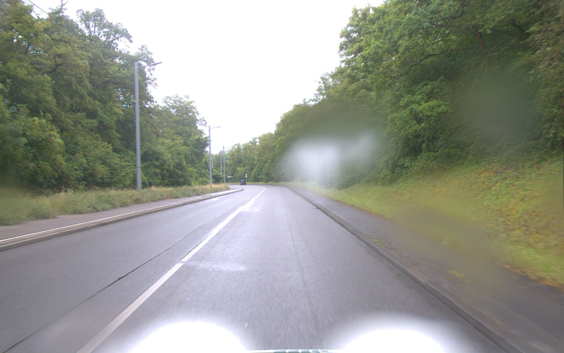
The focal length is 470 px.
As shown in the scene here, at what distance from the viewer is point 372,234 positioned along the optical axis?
1131 centimetres

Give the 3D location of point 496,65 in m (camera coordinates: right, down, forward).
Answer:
(8.98, -4.39, 20.26)

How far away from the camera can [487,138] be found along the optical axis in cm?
2175

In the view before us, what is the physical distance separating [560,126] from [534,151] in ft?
4.84

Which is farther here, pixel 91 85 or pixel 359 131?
pixel 91 85

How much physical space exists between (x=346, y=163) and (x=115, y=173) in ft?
66.1

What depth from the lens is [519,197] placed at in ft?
43.6

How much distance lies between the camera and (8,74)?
25.2m

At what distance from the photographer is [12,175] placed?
69.7 feet

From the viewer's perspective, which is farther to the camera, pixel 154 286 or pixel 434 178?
pixel 434 178

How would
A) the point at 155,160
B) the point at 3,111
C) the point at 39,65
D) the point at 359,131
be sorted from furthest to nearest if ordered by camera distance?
the point at 155,160 > the point at 359,131 > the point at 39,65 > the point at 3,111

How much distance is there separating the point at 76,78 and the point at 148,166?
11.1 metres

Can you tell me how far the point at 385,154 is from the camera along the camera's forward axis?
29979mm

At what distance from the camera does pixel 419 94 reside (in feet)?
74.7

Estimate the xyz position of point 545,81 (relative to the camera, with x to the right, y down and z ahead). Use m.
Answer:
(8.81, -2.98, 16.16)

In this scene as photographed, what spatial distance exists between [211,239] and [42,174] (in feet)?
55.0

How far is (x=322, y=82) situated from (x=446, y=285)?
57.3 meters

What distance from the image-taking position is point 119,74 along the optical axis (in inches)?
1864

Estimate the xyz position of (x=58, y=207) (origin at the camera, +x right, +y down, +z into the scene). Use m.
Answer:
(-8.96, 1.27, 18.64)

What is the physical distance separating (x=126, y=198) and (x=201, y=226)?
1164 cm

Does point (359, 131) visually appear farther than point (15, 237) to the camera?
Yes

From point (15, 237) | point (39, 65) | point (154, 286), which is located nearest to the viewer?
point (154, 286)

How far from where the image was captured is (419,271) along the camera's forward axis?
7.12 meters
